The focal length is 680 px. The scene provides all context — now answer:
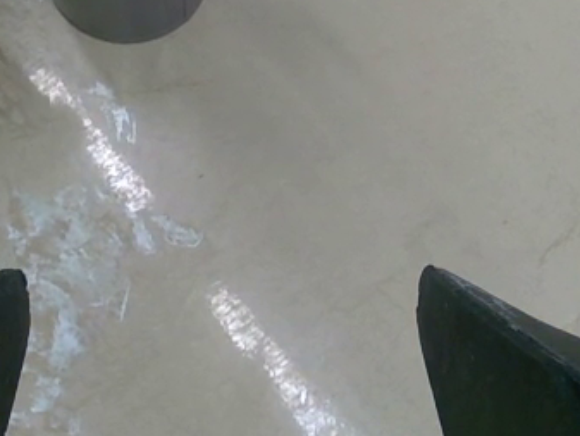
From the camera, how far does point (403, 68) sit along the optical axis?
1.440ft

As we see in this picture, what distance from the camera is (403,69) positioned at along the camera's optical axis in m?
0.438

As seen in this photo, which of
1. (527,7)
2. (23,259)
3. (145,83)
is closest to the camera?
(23,259)

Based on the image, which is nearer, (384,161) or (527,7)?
(384,161)

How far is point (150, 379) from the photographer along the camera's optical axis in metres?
0.379

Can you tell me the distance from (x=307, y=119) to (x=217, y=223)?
0.086 meters

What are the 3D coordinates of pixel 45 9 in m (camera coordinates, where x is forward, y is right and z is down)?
(0.419, -0.157, -0.134)

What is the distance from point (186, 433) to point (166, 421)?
13 mm

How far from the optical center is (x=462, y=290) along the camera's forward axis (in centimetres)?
12.9

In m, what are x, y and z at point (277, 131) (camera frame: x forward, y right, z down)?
(0.420, -0.008, -0.053)

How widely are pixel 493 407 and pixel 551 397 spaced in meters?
0.021

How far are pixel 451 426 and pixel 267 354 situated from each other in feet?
0.866

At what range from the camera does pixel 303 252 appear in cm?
40.5

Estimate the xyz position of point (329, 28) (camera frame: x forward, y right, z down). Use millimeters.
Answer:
(439, 25, -122)

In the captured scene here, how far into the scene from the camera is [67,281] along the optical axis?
1.263 ft

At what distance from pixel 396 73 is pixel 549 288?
16.1 centimetres

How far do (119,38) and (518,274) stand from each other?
28.3 cm

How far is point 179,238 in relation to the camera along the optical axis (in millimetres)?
398

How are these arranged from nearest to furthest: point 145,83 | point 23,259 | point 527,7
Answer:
point 23,259 < point 145,83 < point 527,7

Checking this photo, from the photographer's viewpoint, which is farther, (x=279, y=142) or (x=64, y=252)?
(x=279, y=142)

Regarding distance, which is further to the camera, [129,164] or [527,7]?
[527,7]

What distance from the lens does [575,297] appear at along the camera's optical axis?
1.374 feet

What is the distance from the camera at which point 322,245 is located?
40.8 cm
